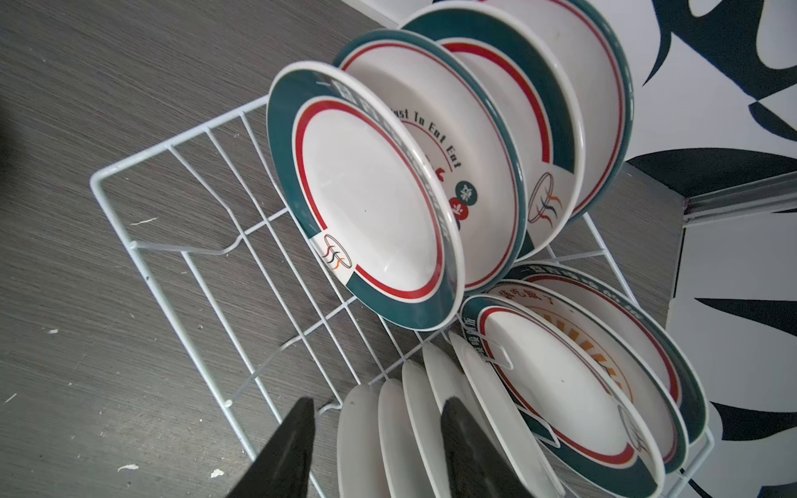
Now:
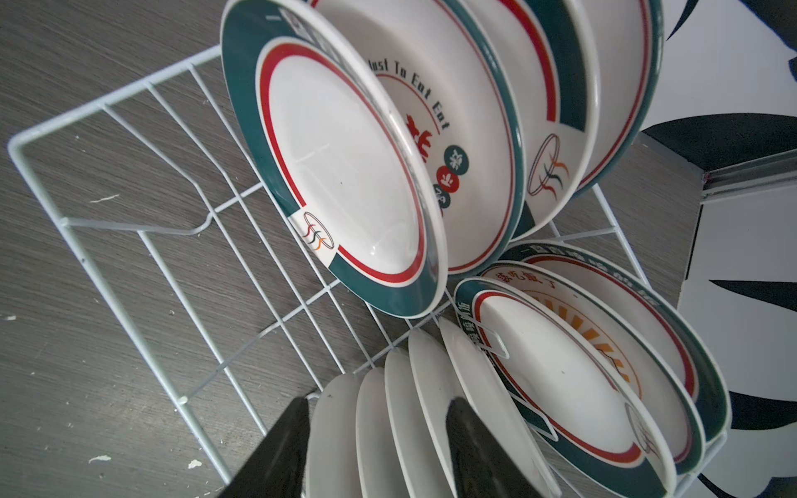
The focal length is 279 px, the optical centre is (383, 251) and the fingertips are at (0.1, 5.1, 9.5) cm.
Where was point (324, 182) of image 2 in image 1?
[343, 208]
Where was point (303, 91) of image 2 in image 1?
[341, 136]
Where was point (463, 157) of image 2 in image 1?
[473, 190]
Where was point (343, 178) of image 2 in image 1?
[362, 204]
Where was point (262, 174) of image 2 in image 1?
[288, 200]
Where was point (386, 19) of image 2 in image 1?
[406, 78]
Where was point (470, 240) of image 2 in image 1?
[479, 260]
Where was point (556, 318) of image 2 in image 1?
[555, 330]
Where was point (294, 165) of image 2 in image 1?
[318, 192]
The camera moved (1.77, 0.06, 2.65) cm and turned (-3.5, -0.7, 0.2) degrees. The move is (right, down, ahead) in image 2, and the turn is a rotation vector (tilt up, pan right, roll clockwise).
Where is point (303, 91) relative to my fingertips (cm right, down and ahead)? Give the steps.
In image 1: (341, 136)
Lens distortion: small
Without the rotation = (341, 136) rotated by (3.5, 0.7, -0.2) degrees = (343, 116)
Disparity in x = 343 − 303 = 40 px
Pixels from centre = 343 − 383 = -40 px
Depth = (focal length × move right − pixels from centre × move ahead) ÷ disparity = (279 × 1.77 − (-40) × 2.65) ÷ 40 = (493.83 − (-106)) ÷ 40 = 599.83 ÷ 40 = 15.0 cm
Right of the camera ≈ -4.3 cm
Down from the camera ≈ -8.0 cm
From the fingertips = (right, down, depth) − fingertips = (-4.3, -8.0, 15.0) − (0.1, 5.1, 9.5) = (-4.4, -13.1, 5.5) cm
Would the fingertips close on that exact spot? no
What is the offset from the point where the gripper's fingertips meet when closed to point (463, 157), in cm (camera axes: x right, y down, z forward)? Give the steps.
In image 1: (473, 190)
Lens distortion: small
Without the rotation = (473, 190) rotated by (3.5, 0.7, -0.2) degrees = (478, 171)
Disparity in x = 478 − 463 = 15 px
Pixels from centre = 478 − 383 = 95 px
Depth = (focal length × move right − pixels from centre × move ahead) ÷ disparity = (279 × 1.77 − 95 × 2.65) ÷ 15 = (493.83 − 251.75) ÷ 15 = 242.08 ÷ 15 = 16.1 cm
Right of the camera ≈ 4.6 cm
Down from the camera ≈ -5.1 cm
From the fingertips = (right, down, depth) − fingertips = (4.6, -5.1, 16.1) − (0.1, 5.1, 9.5) = (4.5, -10.2, 6.6) cm
Would the fingertips close on that exact spot? no
